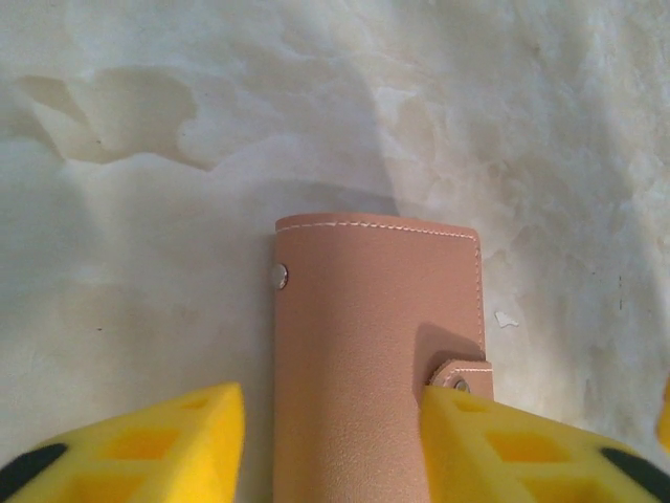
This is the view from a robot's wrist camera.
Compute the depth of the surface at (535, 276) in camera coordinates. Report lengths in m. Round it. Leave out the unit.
0.20
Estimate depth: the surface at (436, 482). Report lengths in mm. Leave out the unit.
82
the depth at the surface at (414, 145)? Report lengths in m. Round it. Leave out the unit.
0.16
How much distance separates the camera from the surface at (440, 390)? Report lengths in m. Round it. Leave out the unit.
0.09
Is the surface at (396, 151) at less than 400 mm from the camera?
Yes.
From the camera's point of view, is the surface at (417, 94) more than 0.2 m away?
No.
